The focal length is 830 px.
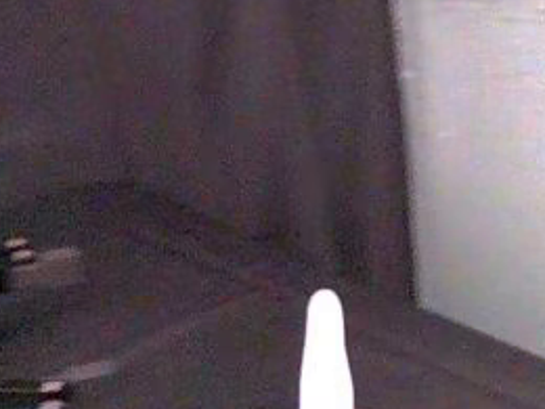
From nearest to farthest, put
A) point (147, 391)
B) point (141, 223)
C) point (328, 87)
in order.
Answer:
point (147, 391), point (141, 223), point (328, 87)

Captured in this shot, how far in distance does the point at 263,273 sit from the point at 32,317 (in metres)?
0.18

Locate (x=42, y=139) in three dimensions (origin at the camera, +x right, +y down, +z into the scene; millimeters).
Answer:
(-237, -68, 848)

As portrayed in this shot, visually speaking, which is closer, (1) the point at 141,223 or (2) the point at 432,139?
(1) the point at 141,223

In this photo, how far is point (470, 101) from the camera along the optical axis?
859 millimetres

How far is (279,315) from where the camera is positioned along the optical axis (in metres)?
0.58

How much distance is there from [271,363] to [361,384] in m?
0.06

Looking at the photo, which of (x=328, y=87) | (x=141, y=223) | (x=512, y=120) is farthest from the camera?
(x=328, y=87)

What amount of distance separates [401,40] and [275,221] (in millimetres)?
248

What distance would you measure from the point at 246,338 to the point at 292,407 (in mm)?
83

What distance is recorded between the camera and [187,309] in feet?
1.99

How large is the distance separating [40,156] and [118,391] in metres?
0.40

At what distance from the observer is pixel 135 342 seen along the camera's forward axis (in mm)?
575

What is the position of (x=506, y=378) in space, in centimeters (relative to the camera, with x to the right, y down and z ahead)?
(13.4, 9.9, 48.4)

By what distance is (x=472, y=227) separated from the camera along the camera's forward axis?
916mm

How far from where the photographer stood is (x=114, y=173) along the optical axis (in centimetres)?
89.4

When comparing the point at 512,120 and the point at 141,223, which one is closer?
the point at 141,223

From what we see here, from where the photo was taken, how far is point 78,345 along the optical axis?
0.58 m

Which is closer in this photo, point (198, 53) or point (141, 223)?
point (141, 223)

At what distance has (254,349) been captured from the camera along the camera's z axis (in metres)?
0.55

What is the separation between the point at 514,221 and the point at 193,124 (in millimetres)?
354

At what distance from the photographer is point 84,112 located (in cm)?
85.8

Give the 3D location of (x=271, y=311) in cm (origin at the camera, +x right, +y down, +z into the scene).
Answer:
(-0.1, 7.4, 59.0)
